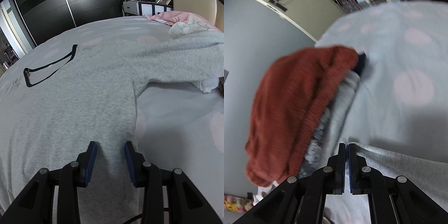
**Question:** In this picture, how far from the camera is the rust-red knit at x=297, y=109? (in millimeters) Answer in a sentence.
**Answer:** Measured from the camera, the rust-red knit at x=297, y=109 is 164 millimeters away.

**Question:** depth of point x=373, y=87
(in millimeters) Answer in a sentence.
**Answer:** The photo places point x=373, y=87 at a depth of 195 millimeters.

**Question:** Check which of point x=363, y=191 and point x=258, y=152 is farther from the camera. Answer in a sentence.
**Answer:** Between point x=258, y=152 and point x=363, y=191, the one that lies farther from the camera is point x=258, y=152.

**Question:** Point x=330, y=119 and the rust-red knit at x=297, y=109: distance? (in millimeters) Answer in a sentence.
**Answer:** The segment joining point x=330, y=119 and the rust-red knit at x=297, y=109 has a length of 58 millimeters.

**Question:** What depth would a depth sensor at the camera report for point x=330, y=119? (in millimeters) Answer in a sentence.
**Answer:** In camera coordinates, point x=330, y=119 has a depth of 191 millimeters.

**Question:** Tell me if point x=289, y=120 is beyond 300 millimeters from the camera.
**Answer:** No

